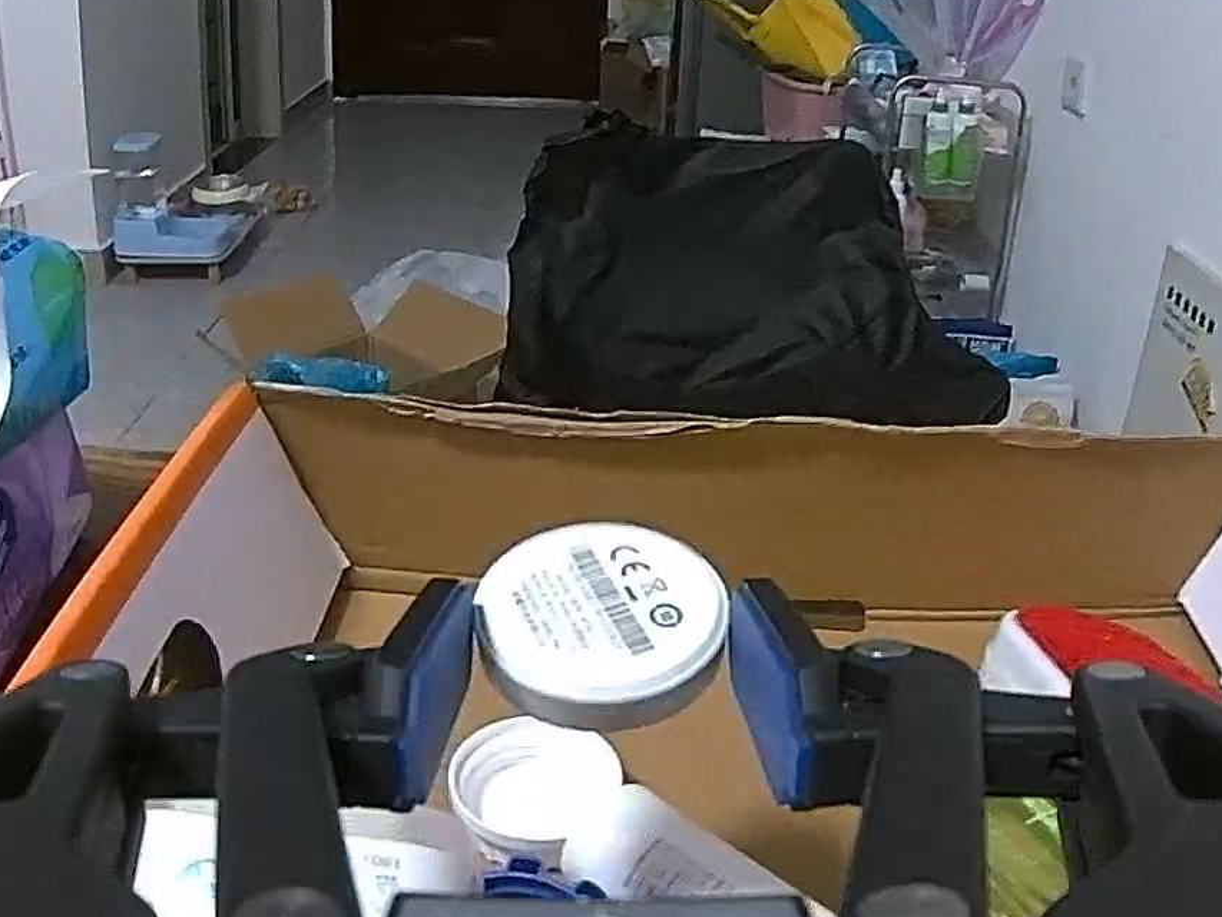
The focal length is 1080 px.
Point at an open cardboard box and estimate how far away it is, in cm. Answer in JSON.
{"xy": [754, 474], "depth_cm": 30.6}
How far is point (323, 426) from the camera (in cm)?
30.5
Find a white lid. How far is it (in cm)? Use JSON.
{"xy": [532, 783], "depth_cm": 23.1}
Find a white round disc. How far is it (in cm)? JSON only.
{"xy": [602, 623], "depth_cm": 14.4}
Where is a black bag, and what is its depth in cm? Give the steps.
Pixel: (725, 282)
Edges: (507, 254), (920, 295)
Size in pixels = sqrt((920 - 507)**2 + (295 - 254)**2) = 415 px
Physical size ~ 50.1 cm
Depth = focal length * physical size / size in pixels = 1080 * 50.1 / 415 = 130.4 cm
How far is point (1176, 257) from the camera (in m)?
1.22
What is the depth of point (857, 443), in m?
0.30
